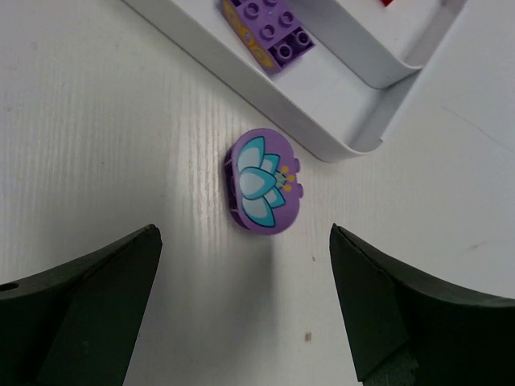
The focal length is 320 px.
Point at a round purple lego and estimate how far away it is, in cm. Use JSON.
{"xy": [261, 166], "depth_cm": 18.5}
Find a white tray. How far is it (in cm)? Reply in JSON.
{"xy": [339, 117], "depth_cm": 23.0}
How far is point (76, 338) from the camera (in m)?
0.082
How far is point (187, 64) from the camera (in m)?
0.206
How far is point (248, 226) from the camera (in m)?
0.183
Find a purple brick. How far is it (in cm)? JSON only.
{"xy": [265, 24], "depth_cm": 19.3}
